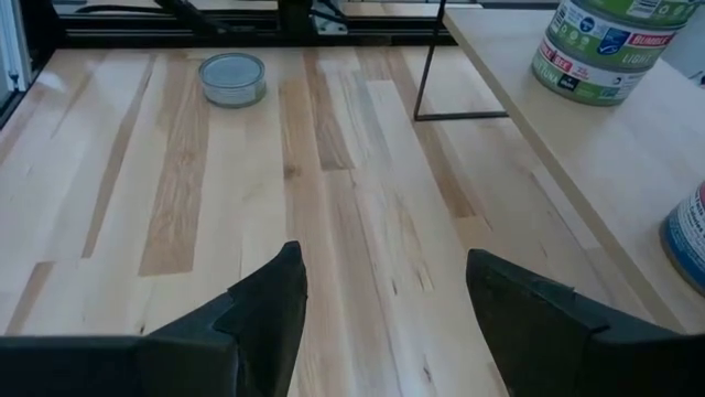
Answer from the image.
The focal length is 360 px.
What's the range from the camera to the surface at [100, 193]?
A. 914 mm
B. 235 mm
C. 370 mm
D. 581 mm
C. 370 mm
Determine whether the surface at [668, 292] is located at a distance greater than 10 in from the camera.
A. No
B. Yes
A. No
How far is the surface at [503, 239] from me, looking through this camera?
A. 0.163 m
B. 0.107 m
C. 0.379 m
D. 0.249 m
C. 0.379 m
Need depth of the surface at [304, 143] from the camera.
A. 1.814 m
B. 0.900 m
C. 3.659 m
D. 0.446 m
D. 0.446 m
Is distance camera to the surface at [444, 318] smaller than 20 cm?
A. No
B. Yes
A. No
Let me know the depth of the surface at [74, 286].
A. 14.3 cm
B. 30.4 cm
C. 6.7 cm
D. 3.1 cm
B. 30.4 cm
